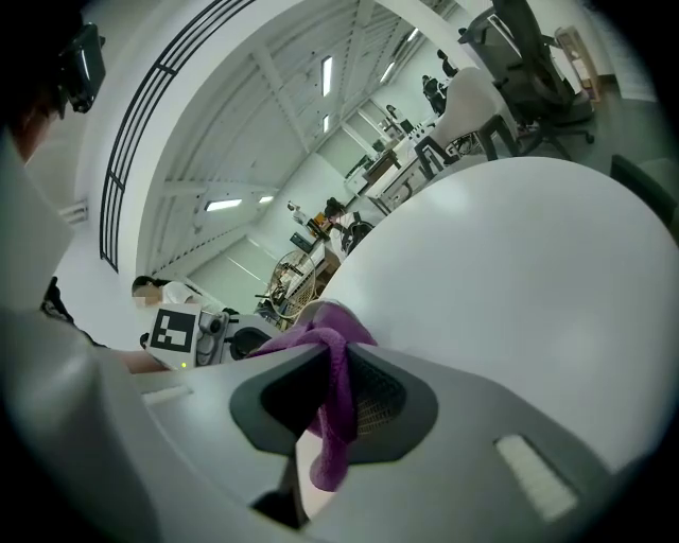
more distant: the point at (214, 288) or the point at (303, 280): The point at (214, 288)
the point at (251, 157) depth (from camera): 2.98 meters
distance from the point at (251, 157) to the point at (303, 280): 3.34 meters
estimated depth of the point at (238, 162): 2.69 meters
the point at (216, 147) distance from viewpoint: 1.83 meters
